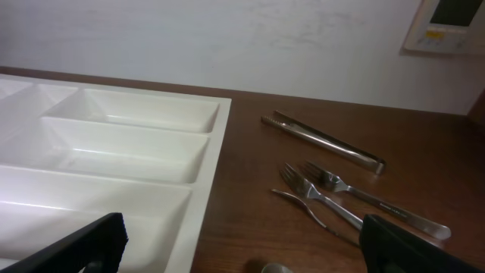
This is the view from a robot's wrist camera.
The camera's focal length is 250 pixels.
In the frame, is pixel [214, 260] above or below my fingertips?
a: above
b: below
b
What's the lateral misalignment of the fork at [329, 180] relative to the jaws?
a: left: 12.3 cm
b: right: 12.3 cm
b
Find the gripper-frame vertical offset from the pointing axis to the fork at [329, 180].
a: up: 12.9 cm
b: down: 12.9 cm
b
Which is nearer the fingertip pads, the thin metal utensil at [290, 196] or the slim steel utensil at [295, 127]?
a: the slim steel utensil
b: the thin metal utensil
b
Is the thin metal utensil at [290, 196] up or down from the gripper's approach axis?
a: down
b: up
a
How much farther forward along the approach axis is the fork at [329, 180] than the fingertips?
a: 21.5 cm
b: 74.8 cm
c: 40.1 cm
a
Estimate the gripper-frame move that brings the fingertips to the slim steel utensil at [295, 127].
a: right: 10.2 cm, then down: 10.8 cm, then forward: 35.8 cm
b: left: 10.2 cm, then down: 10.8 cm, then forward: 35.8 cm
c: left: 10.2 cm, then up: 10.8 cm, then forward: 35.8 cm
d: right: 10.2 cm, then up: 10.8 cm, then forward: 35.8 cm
a
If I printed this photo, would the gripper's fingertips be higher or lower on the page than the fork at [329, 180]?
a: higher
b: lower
b
